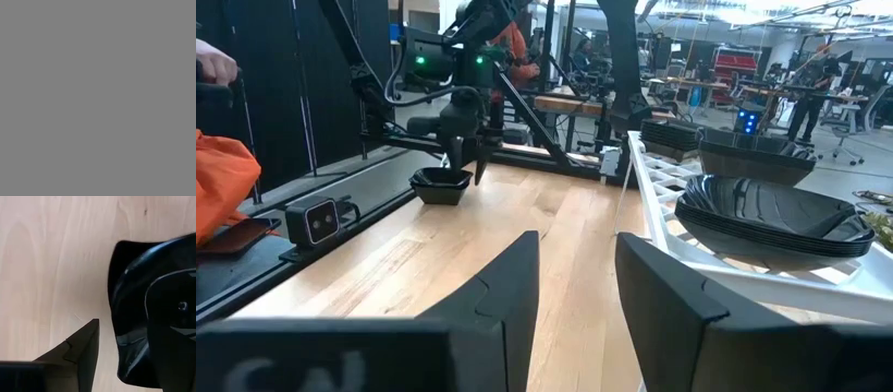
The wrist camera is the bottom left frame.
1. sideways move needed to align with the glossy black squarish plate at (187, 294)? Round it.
4cm to the right.
